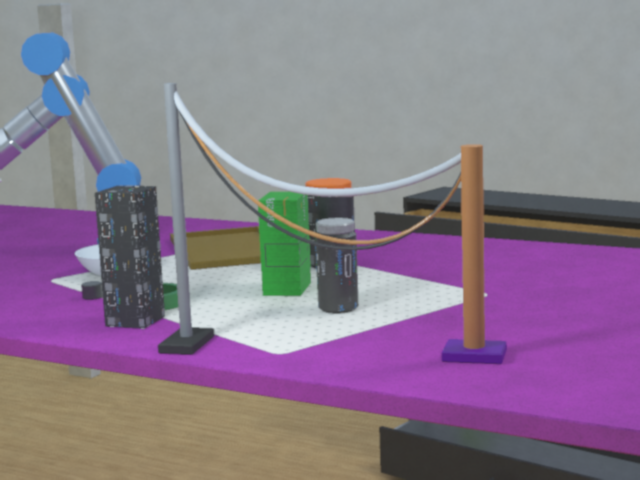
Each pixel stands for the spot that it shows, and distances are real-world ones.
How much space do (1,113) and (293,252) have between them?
119.40 inches

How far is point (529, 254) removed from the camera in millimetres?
2101

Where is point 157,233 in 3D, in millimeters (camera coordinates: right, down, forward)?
(-246, -10, 1732)

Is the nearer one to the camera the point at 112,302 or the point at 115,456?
the point at 112,302

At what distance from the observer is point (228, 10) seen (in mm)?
4583

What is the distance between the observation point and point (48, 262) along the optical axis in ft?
7.212

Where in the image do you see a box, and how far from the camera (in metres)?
(130,256), 1.685 metres

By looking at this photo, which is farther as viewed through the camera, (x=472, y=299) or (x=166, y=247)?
(x=166, y=247)

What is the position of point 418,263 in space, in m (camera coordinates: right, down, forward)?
(0.178, 0.042, 2.065)

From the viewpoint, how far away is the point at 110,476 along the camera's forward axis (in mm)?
3180

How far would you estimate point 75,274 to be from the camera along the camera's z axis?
2.086 m

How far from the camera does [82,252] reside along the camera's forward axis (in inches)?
82.33

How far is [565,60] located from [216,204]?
156.9 centimetres

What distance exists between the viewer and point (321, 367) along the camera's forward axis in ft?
4.890

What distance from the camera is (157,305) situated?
1.739m

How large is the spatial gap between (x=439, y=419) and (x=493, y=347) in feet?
0.600

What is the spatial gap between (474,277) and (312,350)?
0.251 metres

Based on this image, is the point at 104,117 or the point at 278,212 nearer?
the point at 278,212
